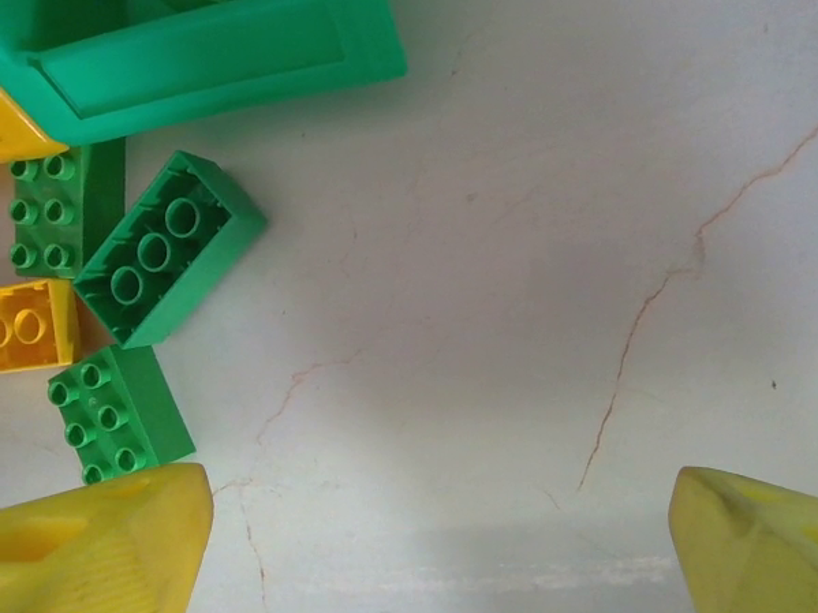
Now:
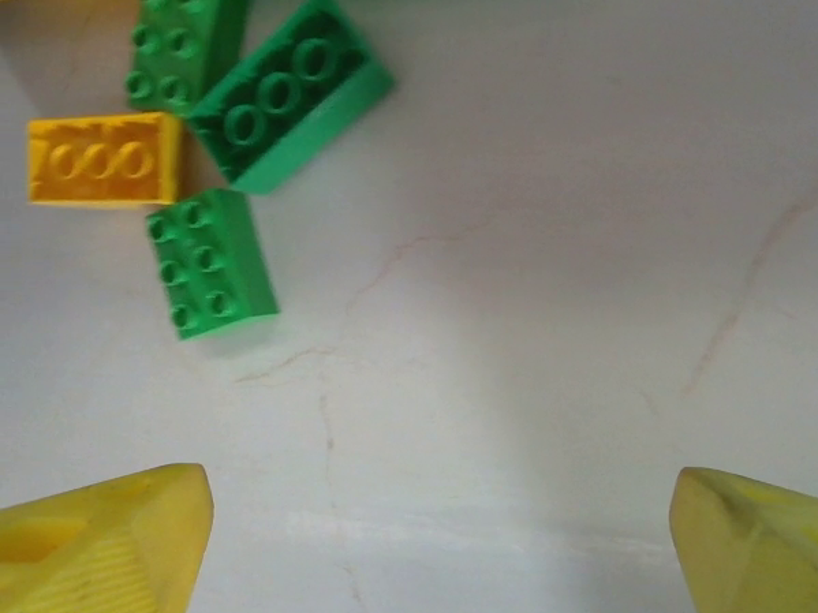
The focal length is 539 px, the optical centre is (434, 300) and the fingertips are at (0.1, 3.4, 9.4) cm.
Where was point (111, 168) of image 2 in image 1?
[9, 335]
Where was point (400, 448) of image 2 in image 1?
[330, 568]
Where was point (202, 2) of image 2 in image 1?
[72, 172]
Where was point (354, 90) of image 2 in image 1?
[226, 240]
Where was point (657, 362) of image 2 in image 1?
[551, 458]
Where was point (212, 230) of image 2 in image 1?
[112, 387]
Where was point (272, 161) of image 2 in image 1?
[159, 315]
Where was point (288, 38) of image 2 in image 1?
[157, 199]
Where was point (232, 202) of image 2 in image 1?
[128, 359]
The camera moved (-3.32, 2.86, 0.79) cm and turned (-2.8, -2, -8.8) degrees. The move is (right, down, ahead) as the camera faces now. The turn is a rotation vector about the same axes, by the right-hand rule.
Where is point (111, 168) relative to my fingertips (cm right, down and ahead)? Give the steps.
Same point in image 1: (9, 335)
Lens distortion: small
With the camera's turn undone = (9, 335) rotated by (2.8, 2, 8.8) degrees = (40, 246)
Parallax in y = 246 - 168 = 78 px
Pixels from centre = 246 - 300 = -54 px
Depth = (focal length * move down - pixels from centre * move ahead) / parallax = (539 * 2.86 - (-54) * 0.79) / 78 = (1541.54 - (-42.66)) / 78 = 1584.2 / 78 = 20.3 cm
Right of the camera ~ -12.3 cm
Down from the camera ~ -5.1 cm
Offset = (right, down, depth) - fingertips = (-12.3, -5.1, 20.3) - (0.1, 3.4, 9.4) = (-12.4, -8.5, 10.9) cm
Between the fingers? no
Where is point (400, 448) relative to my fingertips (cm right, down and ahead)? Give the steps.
Same point in image 1: (330, 568)
Lens distortion: small
With the camera's turn undone = (330, 568) rotated by (2.8, 2, 8.8) degrees = (315, 517)
Parallax in x = 315 - 400 = -85 px
Pixels from centre = 315 - 434 = -119 px
Depth = (focal length * move right - pixels from centre * move ahead) / parallax = (539 * (-3.32) - (-119) * 0.79) / (-85) = (-1789.48 - (-94.01)) / (-85) = -1695.47 / (-85) = 19.9 cm
Right of the camera = (x - centre x) * depth / focal length = (400 - 434) * 19.9 / 539 = -1.3 cm
Down from the camera = (y - centre y) * depth / focal length = (448 - 300) * 19.9 / 539 = 5.5 cm
Offset = (right, down, depth) - fingertips = (-1.3, 5.5, 19.9) - (0.1, 3.4, 9.4) = (-1.4, 2.1, 10.5) cm
Between the fingers? no
